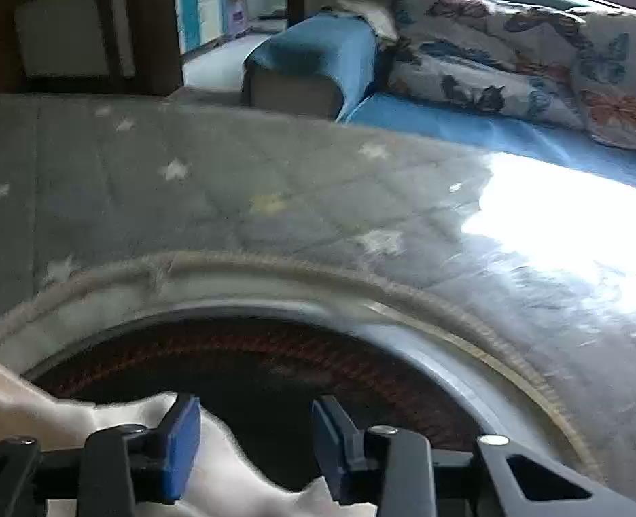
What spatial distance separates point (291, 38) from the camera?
114.9 centimetres

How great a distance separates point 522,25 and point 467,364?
1.494m

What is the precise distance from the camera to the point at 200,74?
267.6 centimetres

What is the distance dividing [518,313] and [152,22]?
7.799 feet

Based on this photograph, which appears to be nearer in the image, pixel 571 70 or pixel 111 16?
pixel 571 70

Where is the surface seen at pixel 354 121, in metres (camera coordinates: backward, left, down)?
(-1.231, -0.095, -0.339)

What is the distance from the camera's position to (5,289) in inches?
9.47

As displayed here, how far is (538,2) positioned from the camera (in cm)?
141.3

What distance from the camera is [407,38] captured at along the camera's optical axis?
1469mm

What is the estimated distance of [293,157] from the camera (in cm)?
36.2

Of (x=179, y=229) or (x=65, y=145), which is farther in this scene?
(x=65, y=145)

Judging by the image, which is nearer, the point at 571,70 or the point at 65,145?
the point at 65,145

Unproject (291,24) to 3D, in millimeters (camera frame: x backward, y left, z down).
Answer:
(-1871, 86, -932)

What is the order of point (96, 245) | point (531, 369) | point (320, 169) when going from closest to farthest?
1. point (531, 369)
2. point (96, 245)
3. point (320, 169)

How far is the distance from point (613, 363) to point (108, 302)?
0.252 meters

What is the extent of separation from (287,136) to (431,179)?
0.394 ft

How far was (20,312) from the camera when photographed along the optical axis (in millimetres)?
226

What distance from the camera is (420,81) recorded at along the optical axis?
4.516 ft

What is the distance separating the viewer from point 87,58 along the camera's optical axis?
7.221 ft

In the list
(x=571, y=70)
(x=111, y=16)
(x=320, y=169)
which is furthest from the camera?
(x=111, y=16)

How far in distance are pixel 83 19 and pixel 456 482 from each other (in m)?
2.580

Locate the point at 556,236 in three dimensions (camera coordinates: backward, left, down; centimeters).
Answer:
(-29.2, -14.9, -1.5)

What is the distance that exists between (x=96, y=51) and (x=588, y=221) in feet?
8.052
